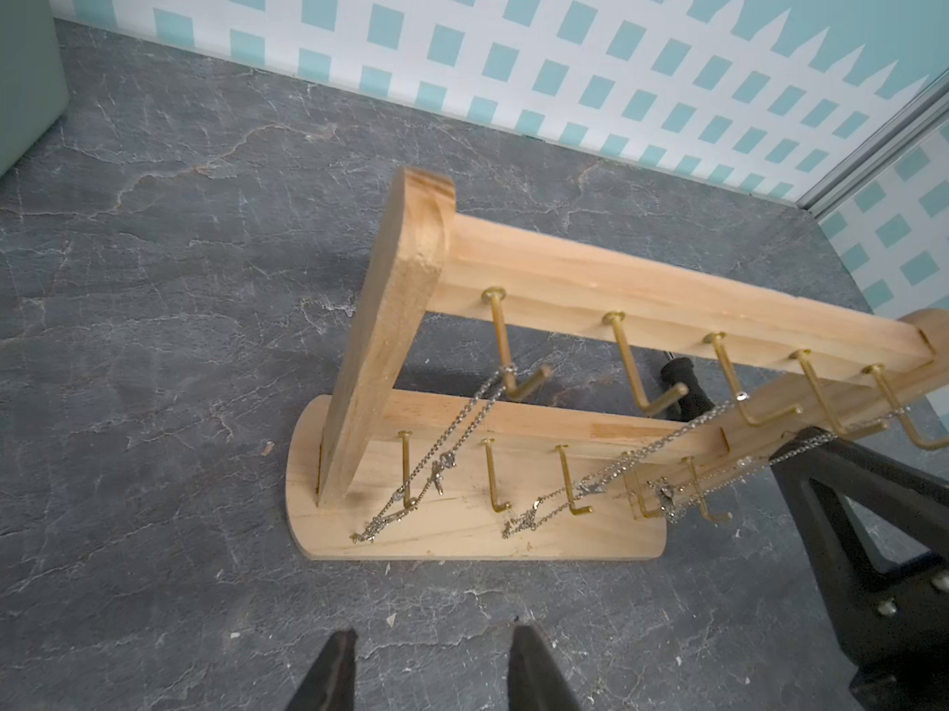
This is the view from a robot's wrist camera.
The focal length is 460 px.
The light-wood jewelry display stand at pixel (853, 359): still ahead of the fingertips after they advance 5 inches in the direction they face? (yes/no) Answer: No.
Is it an upward or downward move in the gripper's image to point at the light-wood jewelry display stand at pixel (853, 359)? Reply in plain English. Answer: It has to go up to point at the light-wood jewelry display stand at pixel (853, 359).
Say whether the arm needs to shift left or right to align with the light-wood jewelry display stand at pixel (853, 359). Reply in plain English. Answer: right
